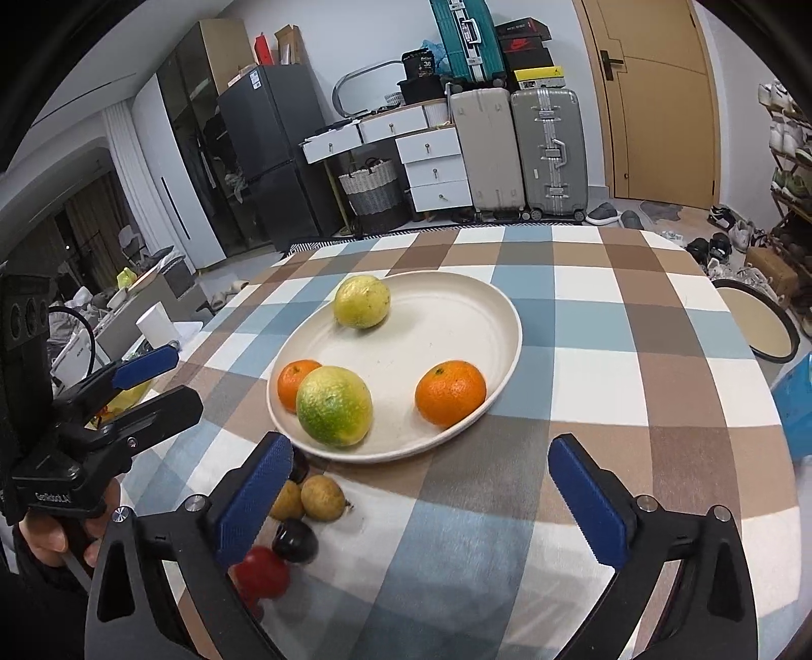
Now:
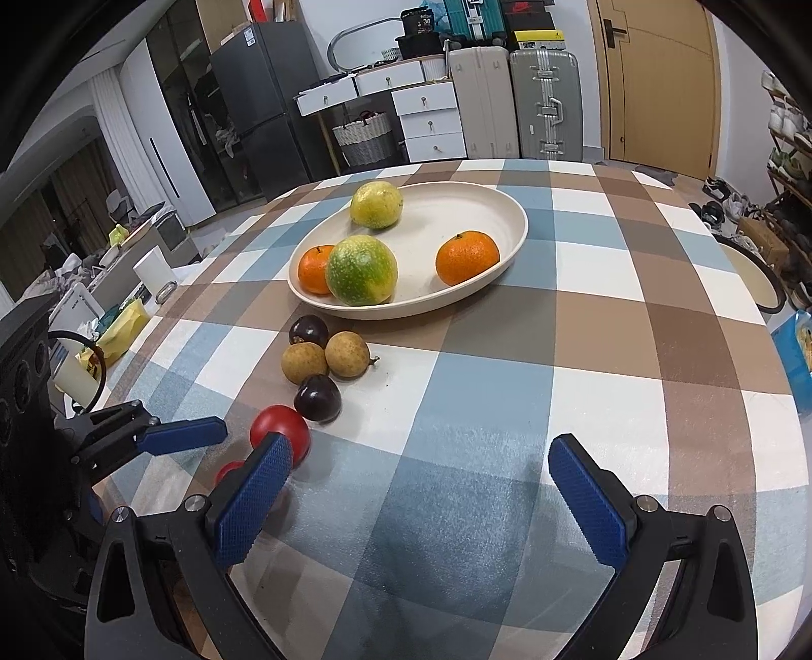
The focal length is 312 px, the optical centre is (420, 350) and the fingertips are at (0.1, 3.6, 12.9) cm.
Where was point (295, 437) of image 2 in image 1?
[273, 577]
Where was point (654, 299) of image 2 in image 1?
[659, 421]
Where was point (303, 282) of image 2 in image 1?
[282, 401]
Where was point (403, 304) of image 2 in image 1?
[375, 457]
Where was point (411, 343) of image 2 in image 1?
[389, 485]
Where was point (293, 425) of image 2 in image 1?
[272, 567]
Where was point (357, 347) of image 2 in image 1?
[330, 497]
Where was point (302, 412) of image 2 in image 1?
[280, 554]
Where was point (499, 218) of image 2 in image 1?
[492, 324]
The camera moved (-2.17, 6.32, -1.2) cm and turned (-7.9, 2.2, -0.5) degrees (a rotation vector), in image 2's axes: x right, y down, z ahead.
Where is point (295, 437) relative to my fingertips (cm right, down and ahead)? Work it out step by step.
Same point in image 1: (273, 577)
Lens distortion: too large to triangulate
Depth ≈ 14.8 cm
Right of the camera ≈ -6.5 cm
Down from the camera ≈ 4.5 cm
From the fingertips = (right, down, depth) − fingertips = (-6.5, 4.5, 14.8) − (0.1, 3.6, 12.9) = (-6.6, 0.9, 1.9) cm
Would closing now pinch that exact spot? no
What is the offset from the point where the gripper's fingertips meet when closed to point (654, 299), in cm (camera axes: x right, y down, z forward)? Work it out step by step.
Same point in image 1: (659, 421)
Lens distortion: too large to triangulate
Depth ≈ 18.3 cm
Right of the camera ≈ 17.5 cm
Down from the camera ≈ -3.8 cm
From the fingertips = (right, down, depth) − fingertips = (17.5, -3.8, 18.3) − (0.1, 3.6, 12.9) = (17.4, -7.4, 5.4) cm
Would closing now pinch that exact spot? no
